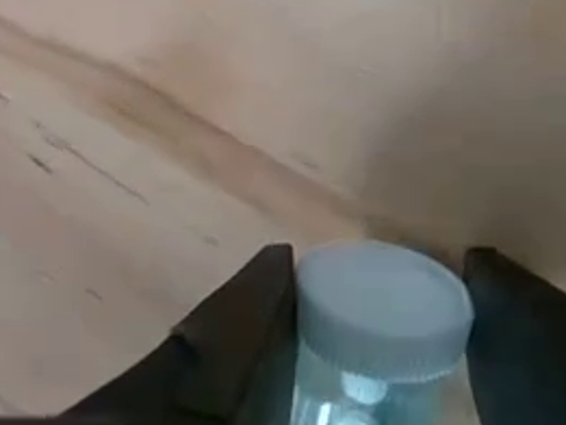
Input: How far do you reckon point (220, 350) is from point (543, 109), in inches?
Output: around 2.4 inches
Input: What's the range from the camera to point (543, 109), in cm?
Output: around 10.1 centimeters
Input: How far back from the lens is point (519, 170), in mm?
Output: around 105 millimeters
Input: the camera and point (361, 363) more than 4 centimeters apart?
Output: yep
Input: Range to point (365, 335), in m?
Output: around 0.091 meters
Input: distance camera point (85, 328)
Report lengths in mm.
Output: around 147 millimeters
